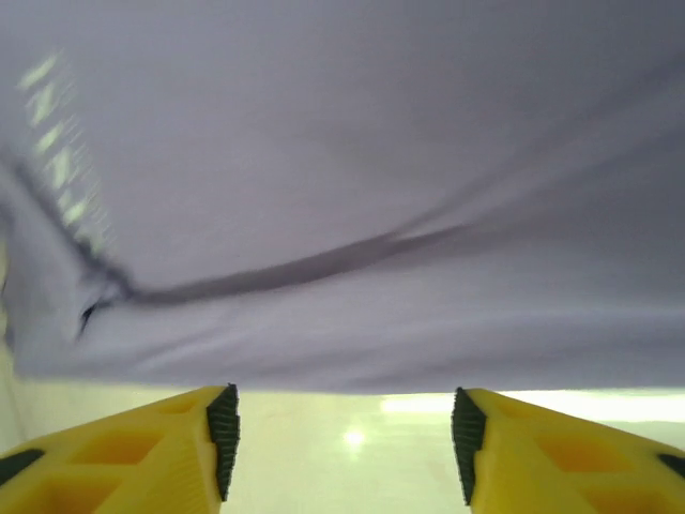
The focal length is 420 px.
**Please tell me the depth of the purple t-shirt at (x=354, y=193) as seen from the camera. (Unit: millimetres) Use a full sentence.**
The z-distance from the camera to the purple t-shirt at (x=354, y=193) is 185 mm.

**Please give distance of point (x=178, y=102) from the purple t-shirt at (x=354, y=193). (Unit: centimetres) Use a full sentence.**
The purple t-shirt at (x=354, y=193) lies at a distance from point (x=178, y=102) of about 12.8 cm.

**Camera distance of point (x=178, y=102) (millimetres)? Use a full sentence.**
The range from the camera to point (x=178, y=102) is 239 mm.

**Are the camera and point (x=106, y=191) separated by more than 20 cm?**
Yes.

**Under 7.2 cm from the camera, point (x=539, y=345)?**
No.

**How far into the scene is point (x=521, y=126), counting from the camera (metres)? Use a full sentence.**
In camera coordinates, point (x=521, y=126) has a depth of 0.145 m.

